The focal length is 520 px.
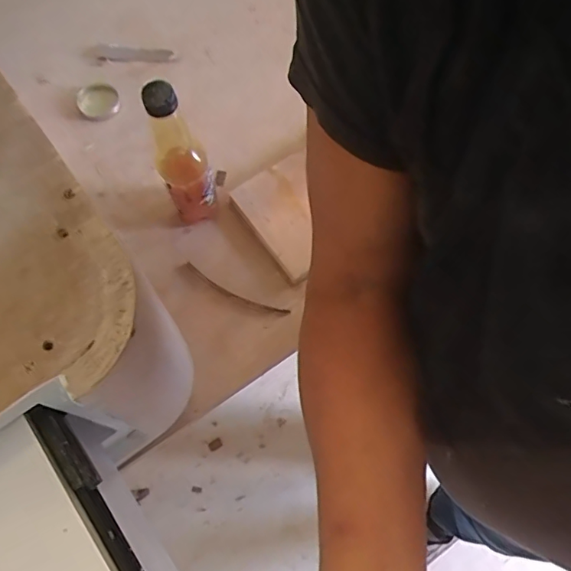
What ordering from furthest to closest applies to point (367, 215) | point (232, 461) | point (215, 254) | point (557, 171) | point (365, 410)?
point (232, 461)
point (215, 254)
point (365, 410)
point (367, 215)
point (557, 171)

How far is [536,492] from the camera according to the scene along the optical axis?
281mm

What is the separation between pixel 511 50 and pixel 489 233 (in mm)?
71

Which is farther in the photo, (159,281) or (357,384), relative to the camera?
(159,281)

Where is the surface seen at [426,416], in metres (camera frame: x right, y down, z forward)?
(0.088, 0.082, 0.326)

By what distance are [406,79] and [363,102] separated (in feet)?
0.100

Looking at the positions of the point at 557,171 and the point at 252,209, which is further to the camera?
the point at 252,209

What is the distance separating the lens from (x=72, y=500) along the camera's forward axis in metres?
0.325

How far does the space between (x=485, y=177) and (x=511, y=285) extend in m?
0.047

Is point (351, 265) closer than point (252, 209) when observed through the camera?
Yes

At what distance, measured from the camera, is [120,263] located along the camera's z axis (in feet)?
1.146

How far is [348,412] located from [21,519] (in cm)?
21.3

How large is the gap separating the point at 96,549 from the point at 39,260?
0.187m

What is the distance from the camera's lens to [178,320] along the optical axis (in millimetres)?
597

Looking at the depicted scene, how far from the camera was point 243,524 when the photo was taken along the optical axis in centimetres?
126.3

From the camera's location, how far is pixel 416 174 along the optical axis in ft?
0.804

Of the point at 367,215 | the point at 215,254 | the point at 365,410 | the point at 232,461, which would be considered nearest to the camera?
the point at 367,215

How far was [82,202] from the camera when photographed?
1.200 ft

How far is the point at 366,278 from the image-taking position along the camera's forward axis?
0.319m

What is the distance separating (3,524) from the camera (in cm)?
31.9

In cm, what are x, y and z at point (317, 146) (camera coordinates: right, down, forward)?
(1.9, -8.4, 31.6)

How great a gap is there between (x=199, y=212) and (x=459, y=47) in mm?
458

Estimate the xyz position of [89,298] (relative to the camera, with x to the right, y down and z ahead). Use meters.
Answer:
(-0.128, 0.009, 0.341)
